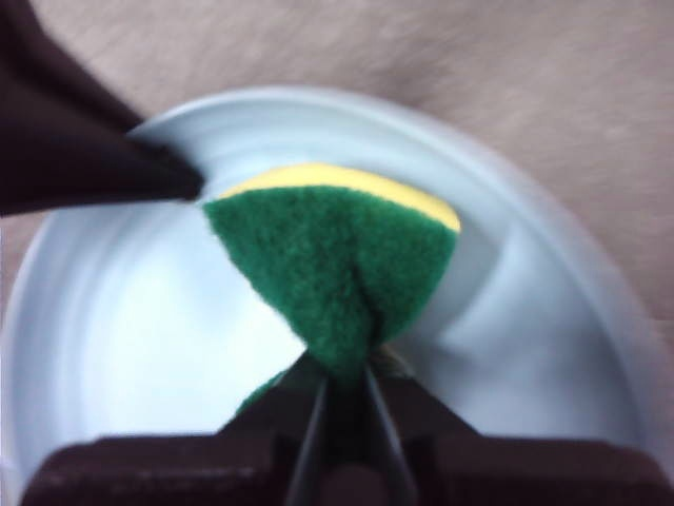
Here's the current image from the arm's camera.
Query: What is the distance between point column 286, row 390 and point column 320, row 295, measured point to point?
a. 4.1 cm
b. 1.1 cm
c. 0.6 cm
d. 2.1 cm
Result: d
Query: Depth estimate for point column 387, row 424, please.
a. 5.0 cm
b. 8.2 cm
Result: b
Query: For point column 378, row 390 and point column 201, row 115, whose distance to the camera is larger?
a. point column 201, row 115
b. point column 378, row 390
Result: a
